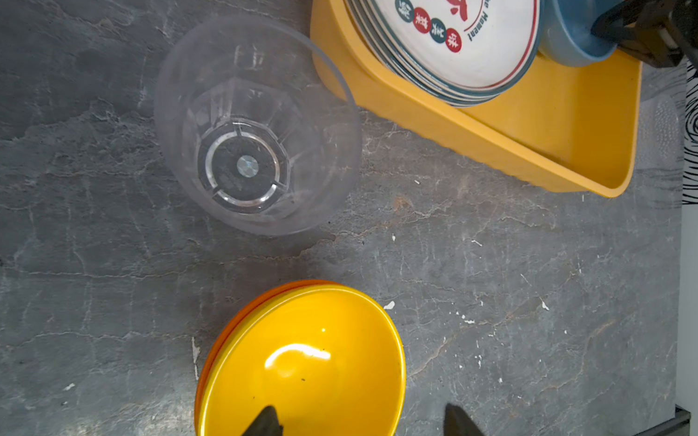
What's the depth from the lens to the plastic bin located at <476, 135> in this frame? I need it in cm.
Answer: About 21.5 cm from the camera.
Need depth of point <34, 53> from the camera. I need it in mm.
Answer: 174 mm, roughly.
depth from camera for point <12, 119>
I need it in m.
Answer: Somewhere near 0.168 m.
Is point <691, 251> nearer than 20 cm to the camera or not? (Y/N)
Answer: N
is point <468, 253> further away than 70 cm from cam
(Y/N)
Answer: N
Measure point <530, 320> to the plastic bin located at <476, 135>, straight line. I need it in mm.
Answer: It's about 237 mm.
